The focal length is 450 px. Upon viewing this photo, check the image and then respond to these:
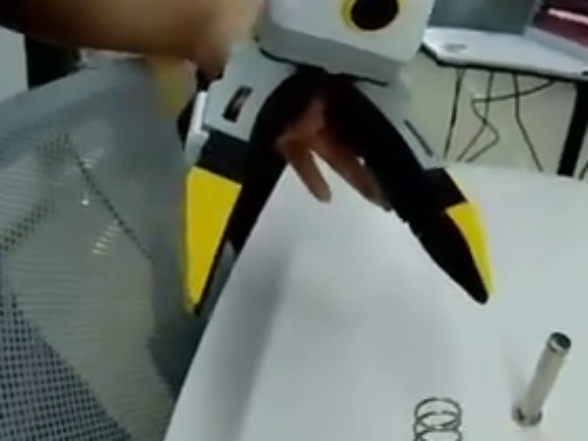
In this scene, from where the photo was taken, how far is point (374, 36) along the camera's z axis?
201 mm

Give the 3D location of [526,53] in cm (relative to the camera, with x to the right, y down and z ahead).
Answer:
(30.8, -25.7, 55.0)

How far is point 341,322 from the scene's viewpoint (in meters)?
0.278

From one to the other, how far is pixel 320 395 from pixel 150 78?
0.246 metres

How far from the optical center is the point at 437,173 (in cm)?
21.6

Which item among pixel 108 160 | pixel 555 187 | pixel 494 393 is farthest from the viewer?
pixel 555 187

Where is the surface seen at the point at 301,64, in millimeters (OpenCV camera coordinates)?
(0, -78, 213)

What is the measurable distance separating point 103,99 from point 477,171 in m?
0.429

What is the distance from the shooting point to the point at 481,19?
4.824m

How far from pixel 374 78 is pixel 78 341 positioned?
0.207 m

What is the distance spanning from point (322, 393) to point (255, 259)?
14.7 centimetres

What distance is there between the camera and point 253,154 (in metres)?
0.185

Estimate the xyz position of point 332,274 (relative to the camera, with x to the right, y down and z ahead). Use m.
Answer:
(0.029, 0.039, 0.328)

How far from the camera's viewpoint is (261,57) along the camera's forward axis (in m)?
0.208

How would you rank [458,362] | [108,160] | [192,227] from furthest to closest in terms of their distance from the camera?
[108,160] → [458,362] → [192,227]

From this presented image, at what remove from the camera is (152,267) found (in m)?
0.281

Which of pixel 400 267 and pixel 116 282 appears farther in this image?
pixel 400 267

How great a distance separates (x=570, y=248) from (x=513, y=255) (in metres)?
0.067

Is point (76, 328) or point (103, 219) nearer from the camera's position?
point (76, 328)

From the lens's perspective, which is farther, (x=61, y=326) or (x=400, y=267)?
(x=400, y=267)

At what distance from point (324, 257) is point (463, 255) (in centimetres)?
16.0

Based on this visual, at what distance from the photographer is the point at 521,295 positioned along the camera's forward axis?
29.3 cm

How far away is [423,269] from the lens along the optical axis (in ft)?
1.076
